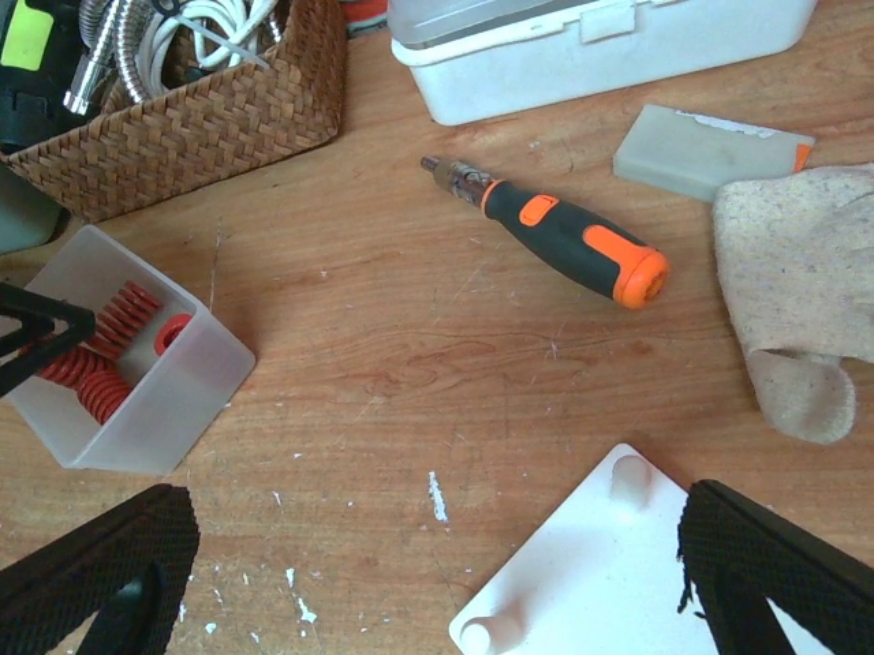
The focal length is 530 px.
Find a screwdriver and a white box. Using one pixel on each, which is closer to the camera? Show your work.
Screwdriver: at (578, 242), depth ≈ 28.5 cm
White box: at (587, 48), depth ≈ 33.4 cm
Comparison: 28.5 < 33.4
Closer to the camera: screwdriver
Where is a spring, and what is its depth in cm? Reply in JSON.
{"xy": [104, 389], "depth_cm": 34.3}
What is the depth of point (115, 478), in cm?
34.5
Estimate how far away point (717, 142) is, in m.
0.307
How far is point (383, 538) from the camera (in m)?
0.279
